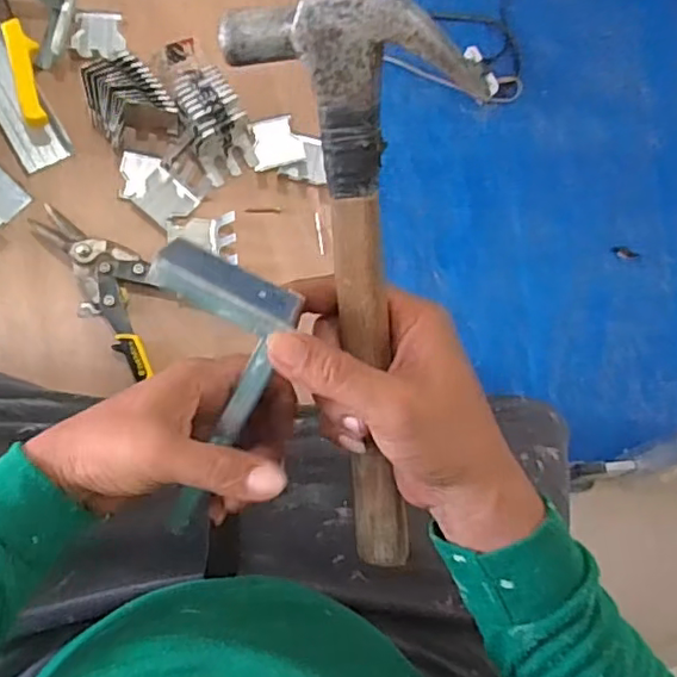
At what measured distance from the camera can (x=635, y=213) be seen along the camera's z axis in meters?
1.644

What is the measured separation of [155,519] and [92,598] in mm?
65

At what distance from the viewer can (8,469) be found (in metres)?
0.335

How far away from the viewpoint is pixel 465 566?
1.155 ft

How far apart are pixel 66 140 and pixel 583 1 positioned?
1.480 m

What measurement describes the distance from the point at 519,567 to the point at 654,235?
1.491 metres

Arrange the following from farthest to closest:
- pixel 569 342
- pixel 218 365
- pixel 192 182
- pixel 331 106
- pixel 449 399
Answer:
pixel 569 342
pixel 192 182
pixel 218 365
pixel 449 399
pixel 331 106

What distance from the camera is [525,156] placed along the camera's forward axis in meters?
1.613

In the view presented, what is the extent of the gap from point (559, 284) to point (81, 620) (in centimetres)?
132.9

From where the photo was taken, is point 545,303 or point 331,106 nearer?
point 331,106

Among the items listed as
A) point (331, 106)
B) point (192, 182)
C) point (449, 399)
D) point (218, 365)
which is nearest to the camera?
point (331, 106)

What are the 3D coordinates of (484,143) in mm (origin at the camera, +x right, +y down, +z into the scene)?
(329, -447, 1604)

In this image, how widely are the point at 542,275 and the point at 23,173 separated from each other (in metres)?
1.181

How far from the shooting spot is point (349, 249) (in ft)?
1.038

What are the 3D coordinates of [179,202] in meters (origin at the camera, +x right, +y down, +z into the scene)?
(-0.158, -0.134, 0.653)

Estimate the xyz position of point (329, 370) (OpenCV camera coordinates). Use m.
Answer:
(-0.005, 0.014, 0.303)

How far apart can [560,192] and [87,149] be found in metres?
1.235

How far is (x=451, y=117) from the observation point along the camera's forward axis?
1.576 m

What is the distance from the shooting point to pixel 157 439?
0.324m

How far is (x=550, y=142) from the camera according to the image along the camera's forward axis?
63.81 inches

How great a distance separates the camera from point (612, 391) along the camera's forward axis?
1.538m

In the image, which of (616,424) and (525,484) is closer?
(525,484)

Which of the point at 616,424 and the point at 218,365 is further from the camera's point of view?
the point at 616,424
